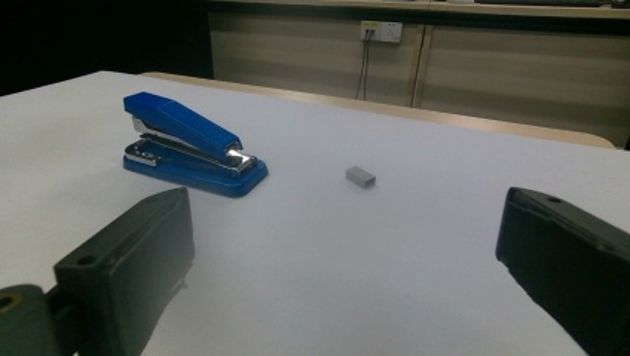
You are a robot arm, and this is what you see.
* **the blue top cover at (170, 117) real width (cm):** 2.6
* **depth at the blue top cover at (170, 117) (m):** 0.266
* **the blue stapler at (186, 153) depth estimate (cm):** 27.7
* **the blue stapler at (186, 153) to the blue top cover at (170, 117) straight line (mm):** 32
